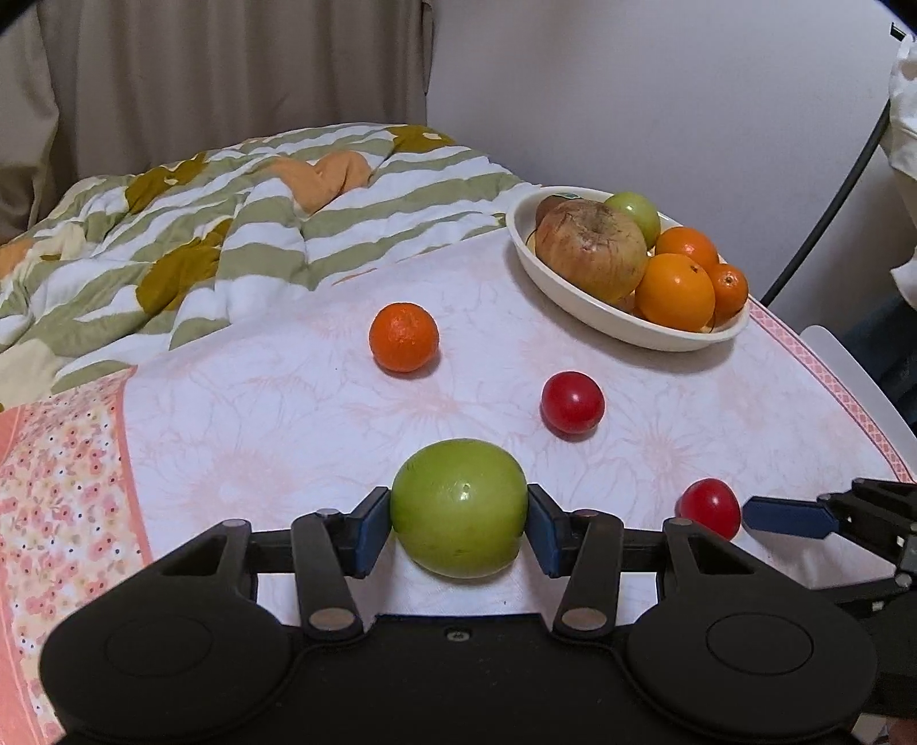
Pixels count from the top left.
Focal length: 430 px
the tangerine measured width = 0.036 m
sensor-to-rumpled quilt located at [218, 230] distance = 0.586 m
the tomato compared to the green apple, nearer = The green apple
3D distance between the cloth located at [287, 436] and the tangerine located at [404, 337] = 0.075 m
